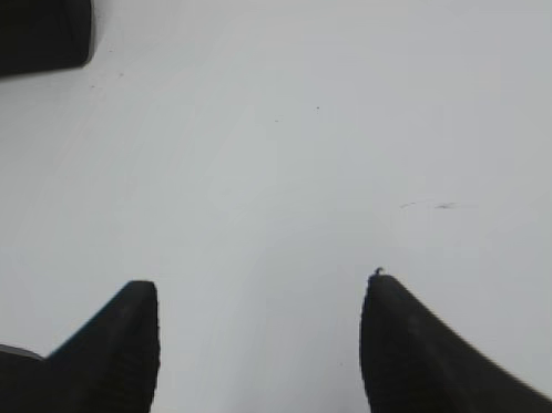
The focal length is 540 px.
the bag located at (11,18) vs pixel (399,317) farther: The bag located at (11,18).
pixel (538,3) vs pixel (92,69) farther: Pixel (538,3).
pixel (60,185) vs pixel (534,28) farther: Pixel (534,28).
pixel (395,79) observed depth: 464 millimeters.
direct distance pixel (205,130)–the bag located at (11,18): 165 millimeters.
pixel (534,28) / pixel (395,79) distance: 154 millimeters.
straight-line distance pixel (60,185) to pixel (92,69): 119 millimeters.
dist pixel (399,317) to pixel (538,3): 531 millimeters.
